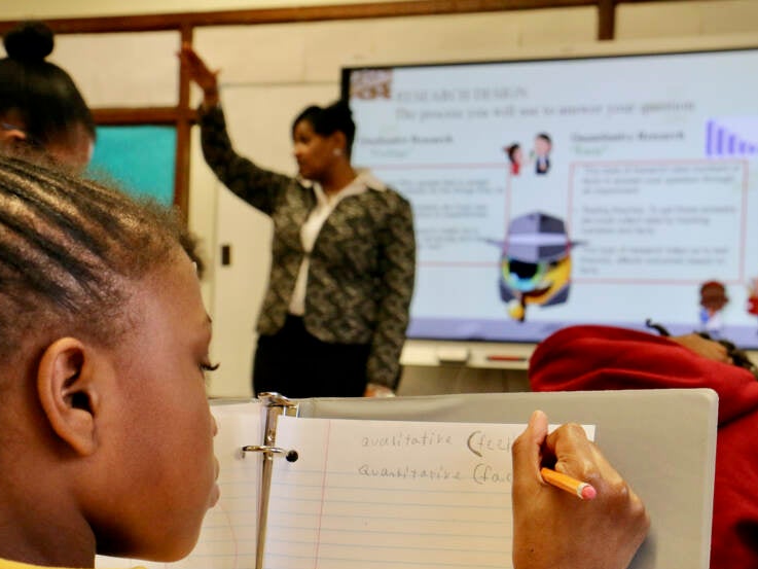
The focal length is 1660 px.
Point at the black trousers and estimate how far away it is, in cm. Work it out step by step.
Location: (308, 364)
Edge pixels: (255, 357), (366, 371)
Size in pixels = sqrt((366 - 255)^2 + (371 - 357)^2) = 112 px
Actual size: about 29.2 cm
Distance from the camera = focal length * actual size / size in pixels = 1660 * 29.2 / 112 = 432.8 cm
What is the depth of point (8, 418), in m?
2.042
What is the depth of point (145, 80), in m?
5.503
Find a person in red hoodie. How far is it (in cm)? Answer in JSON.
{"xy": [750, 452], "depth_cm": 272.2}
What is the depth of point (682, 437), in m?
2.149
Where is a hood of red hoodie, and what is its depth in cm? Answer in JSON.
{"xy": [641, 366], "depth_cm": 267.2}
